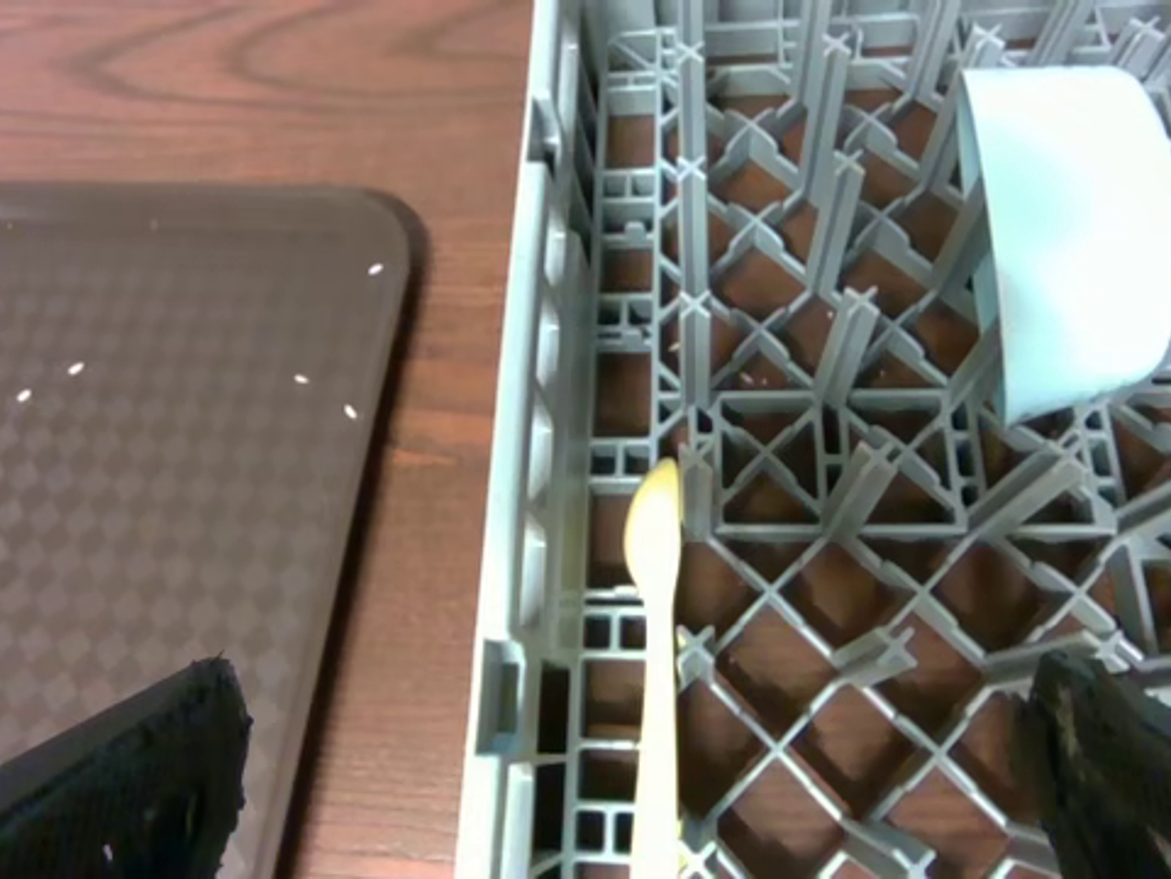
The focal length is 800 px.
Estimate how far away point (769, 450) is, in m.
0.299
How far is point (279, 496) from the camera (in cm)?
33.9
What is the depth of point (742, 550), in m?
0.305
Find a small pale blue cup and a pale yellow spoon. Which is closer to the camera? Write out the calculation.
Small pale blue cup: at (1067, 233), depth ≈ 21.5 cm
Pale yellow spoon: at (652, 609), depth ≈ 28.0 cm
Comparison: 21.5 < 28.0
Answer: small pale blue cup
